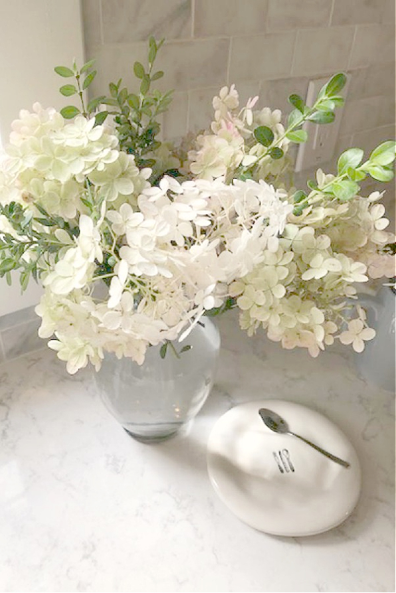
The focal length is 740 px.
The silver spoon — depth? Roughly is fine. Tell me briefly.
The silver spoon sits about 72 centimetres away.
I'm wondering how far the white electrical outlet plate near (318, 133) is from the silver spoon near (283, 429). Roughly is fine. Tell me briefly.
~40 centimetres
Please tell me the depth of the white electrical outlet plate as seen from the camera. Roughly is fine. Tell me briefly.
Estimated at 92 centimetres.
what is distance of the white ceramic lid to the camera
Roughly is fine. Tell me briefly.
69 centimetres from the camera.
what depth is the clear glass vase at
Roughly is fine. Tell me briefly.
Close to 66 centimetres.
Is the spot at (23, 372) or is the spot at (273, 489) the farther one from the camera? Tell me briefly.
The spot at (23, 372) is more distant.
Estimate the distance between the camera and the spot at (59, 444). Roughly is fine. Tell me briefly.
Looks like 72 centimetres.
